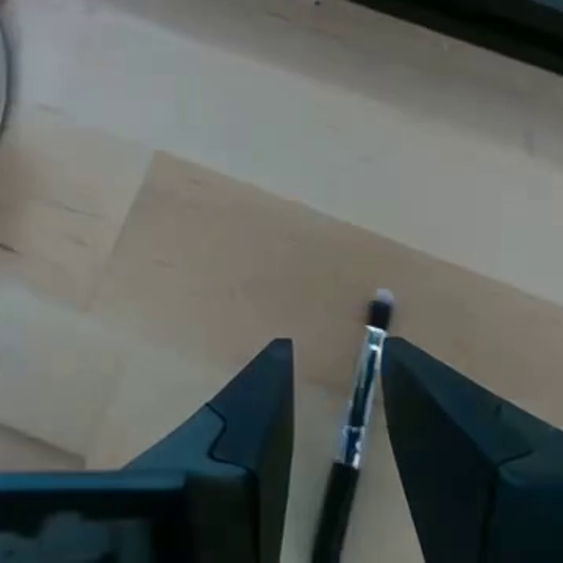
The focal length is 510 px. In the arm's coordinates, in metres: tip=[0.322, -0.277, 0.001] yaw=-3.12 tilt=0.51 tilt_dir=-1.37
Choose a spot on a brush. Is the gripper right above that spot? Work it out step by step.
Brush: pixel (341, 485)
Going straight down, the gripper lands at: (347, 363)
Gap right in the image ≈ -0.002 m
Gap up in the image ≈ -0.029 m
Image right, in the arm's axes = (cos(yaw), sin(yaw)) = (cos(-3.12), sin(-3.12)) = (-1.000, -0.022)
Image up, in the arm's axes = (-sin(yaw), cos(yaw)) = (0.022, -1.000)
Move = gap right × image right + gap up × image up = -0.002 × (-1.000, -0.022) + (-0.029) × (0.022, -1.000) = (0.001, 0.029) m
New position = tip + move = (0.322, -0.277) + (0.001, 0.029) = (0.323, -0.248) m
Length of the move = √(0.001² + 0.029²) = 0.029 m
Lined up (within 0.02 m)? 0.029 ≥ 0.02, so no
